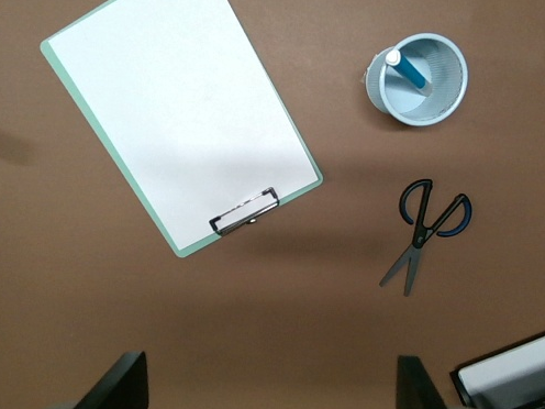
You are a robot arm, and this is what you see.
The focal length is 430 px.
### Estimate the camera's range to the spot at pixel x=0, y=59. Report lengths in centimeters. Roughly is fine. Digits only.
53

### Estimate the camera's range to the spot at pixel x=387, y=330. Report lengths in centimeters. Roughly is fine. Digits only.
59

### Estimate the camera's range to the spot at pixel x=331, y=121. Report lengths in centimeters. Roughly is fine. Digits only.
53

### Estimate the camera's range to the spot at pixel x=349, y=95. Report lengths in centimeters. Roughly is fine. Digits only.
52

